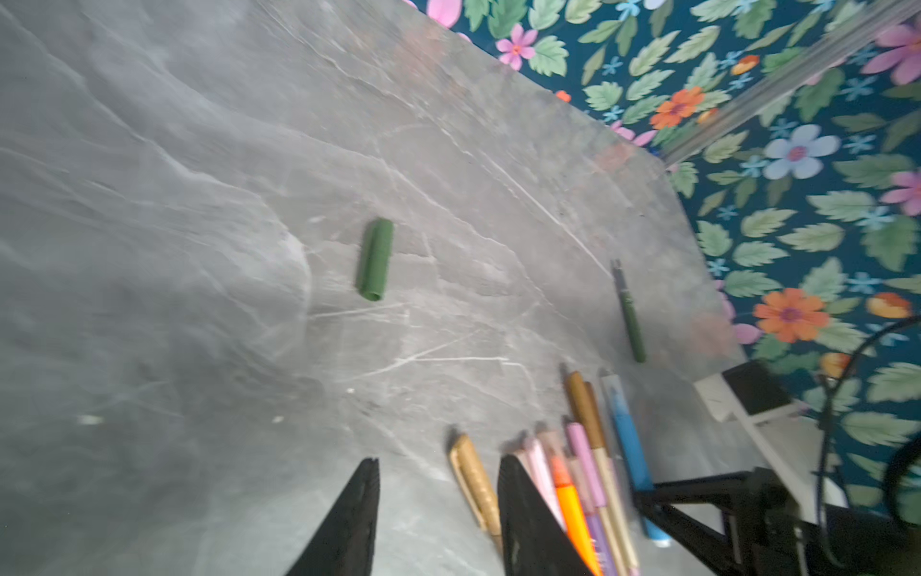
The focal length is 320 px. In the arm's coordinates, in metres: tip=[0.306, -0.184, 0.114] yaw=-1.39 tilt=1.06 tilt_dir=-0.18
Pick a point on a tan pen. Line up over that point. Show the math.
Tan pen: at (476, 484)
Where the gripper would land: (333, 478)
Error right in the image ≈ 0.087 m
Error up in the image ≈ -0.004 m
Image right, in the arm's axes = (cos(yaw), sin(yaw)) = (cos(-1.39), sin(-1.39)) = (0.180, -0.984)
Image up, in the arm's axes = (-sin(yaw), cos(yaw)) = (0.984, 0.180)
Move = error right × image right + error up × image up = 0.087 × (0.180, -0.984) + (-0.004) × (0.984, 0.180) = (0.012, -0.086) m
Goal = tip + move = (0.306, -0.184) + (0.012, -0.086) = (0.318, -0.270) m
Length of the move = √(0.012² + (-0.086)²) = 0.087 m
Lined up to begin with (within 0.02 m)? 0.087 ≥ 0.02, so no
